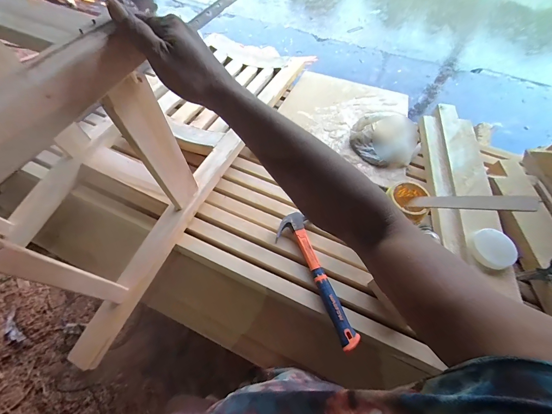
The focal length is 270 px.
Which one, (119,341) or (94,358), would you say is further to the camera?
(119,341)

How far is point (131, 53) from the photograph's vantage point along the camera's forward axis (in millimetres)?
315

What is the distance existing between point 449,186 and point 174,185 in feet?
2.243

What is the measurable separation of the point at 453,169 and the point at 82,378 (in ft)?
5.706

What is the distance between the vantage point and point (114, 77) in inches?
12.51

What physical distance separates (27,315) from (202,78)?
1.709 meters

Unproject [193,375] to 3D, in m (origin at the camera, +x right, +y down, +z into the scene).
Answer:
(-0.415, 0.845, 1.353)

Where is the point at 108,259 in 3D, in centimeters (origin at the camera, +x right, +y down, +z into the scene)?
(-49.1, 15.2, 79.1)

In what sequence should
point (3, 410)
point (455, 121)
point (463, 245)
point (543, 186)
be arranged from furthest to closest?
point (3, 410) > point (455, 121) > point (543, 186) > point (463, 245)

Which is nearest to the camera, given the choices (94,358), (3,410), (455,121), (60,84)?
(60,84)

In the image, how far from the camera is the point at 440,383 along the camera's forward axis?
23.7cm

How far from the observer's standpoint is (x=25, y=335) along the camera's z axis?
131.7cm

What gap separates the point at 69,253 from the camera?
0.760 metres

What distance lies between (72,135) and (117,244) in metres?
0.315

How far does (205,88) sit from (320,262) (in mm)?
472

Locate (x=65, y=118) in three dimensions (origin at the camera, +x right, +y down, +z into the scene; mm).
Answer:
(-227, -95, 291)

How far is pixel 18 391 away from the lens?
1.227 metres

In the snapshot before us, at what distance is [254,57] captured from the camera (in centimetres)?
98.4

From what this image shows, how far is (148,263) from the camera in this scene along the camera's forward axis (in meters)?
0.618

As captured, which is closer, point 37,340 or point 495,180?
point 495,180

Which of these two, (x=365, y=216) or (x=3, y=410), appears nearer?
(x=365, y=216)

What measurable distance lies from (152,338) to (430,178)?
1.399m

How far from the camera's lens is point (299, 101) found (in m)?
0.908
